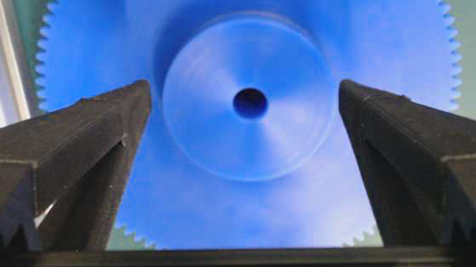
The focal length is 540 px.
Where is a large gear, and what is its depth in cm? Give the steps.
Pixel: (248, 60)
Edges: (40, 63), (459, 56)
Span in pixels = sqrt((459 - 40)^2 + (63 - 56)^2) = 419 px
Actual span: about 15.9 cm
Distance from the camera = focal length * actual span / span in pixels = 540 * 15.9 / 419 = 20.5 cm
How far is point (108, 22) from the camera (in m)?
0.20
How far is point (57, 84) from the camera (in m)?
0.21
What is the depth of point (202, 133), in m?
0.20
